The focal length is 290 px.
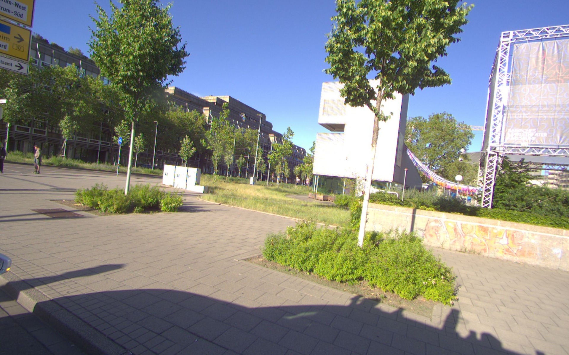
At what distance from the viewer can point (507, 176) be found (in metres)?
13.5

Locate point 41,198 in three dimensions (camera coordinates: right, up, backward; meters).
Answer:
(-7.37, -0.36, -8.81)

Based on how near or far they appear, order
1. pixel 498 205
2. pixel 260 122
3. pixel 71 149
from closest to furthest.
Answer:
pixel 498 205, pixel 260 122, pixel 71 149

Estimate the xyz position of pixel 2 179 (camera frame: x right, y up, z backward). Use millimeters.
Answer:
(-12176, 245, -12587)

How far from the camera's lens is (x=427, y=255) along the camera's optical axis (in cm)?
436

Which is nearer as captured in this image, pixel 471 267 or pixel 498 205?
pixel 471 267

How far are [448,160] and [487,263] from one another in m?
68.9

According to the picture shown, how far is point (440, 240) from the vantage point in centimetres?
795

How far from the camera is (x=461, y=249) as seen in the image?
772 cm

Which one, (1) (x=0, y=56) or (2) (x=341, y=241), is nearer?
(2) (x=341, y=241)

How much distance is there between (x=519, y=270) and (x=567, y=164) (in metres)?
13.7

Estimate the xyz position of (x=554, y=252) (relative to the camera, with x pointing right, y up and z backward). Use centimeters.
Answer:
(624, -151, -681)

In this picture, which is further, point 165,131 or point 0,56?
point 165,131

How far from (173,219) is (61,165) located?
1024 inches

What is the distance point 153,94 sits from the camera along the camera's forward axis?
29.0 feet

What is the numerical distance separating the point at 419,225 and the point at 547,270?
281 cm

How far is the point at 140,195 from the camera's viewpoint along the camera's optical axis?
328 inches

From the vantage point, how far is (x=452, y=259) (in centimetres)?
668

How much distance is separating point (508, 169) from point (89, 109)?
2274 inches

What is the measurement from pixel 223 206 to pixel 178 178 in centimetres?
923

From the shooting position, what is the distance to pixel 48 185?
12229mm

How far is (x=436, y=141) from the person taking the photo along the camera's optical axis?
214 feet

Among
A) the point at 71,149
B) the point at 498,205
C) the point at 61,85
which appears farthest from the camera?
the point at 71,149
